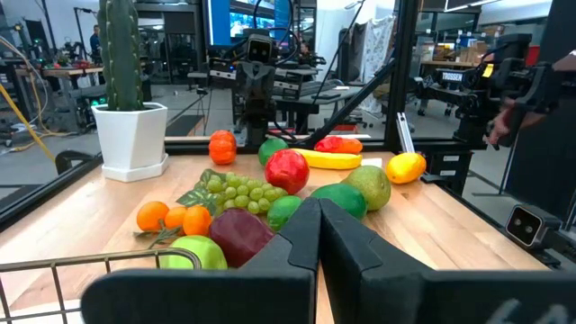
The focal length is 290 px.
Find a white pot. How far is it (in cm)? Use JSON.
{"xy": [130, 130], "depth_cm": 54.3}
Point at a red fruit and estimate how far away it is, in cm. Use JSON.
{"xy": [286, 172], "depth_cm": 49.9}
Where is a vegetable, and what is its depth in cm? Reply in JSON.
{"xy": [333, 144], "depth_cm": 68.9}
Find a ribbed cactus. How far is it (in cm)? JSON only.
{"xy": [117, 13], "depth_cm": 49.7}
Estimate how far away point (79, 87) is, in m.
4.37
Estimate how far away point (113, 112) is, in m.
0.53
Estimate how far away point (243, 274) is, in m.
0.04
